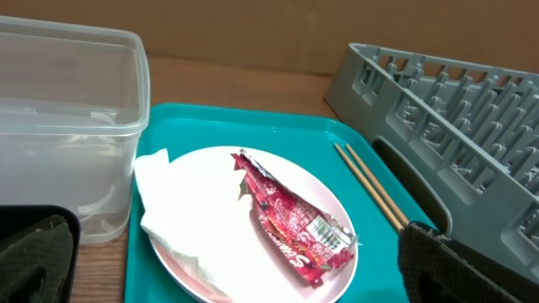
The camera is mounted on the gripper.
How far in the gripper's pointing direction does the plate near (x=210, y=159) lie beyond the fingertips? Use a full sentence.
Along where the gripper points, the separation between its tips and the plate near (x=210, y=159) is 226 mm.

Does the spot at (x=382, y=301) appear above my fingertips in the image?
No.

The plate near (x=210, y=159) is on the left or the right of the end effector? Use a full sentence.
To reach the plate near (x=210, y=159), the hand has to go left.

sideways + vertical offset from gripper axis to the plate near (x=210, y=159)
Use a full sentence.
Aligning the claw with the plate near (x=210, y=159) in the gripper frame takes 26 mm to the left and 126 mm down.

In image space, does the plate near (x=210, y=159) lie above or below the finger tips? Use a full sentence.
In the image, the plate near (x=210, y=159) is above the finger tips.

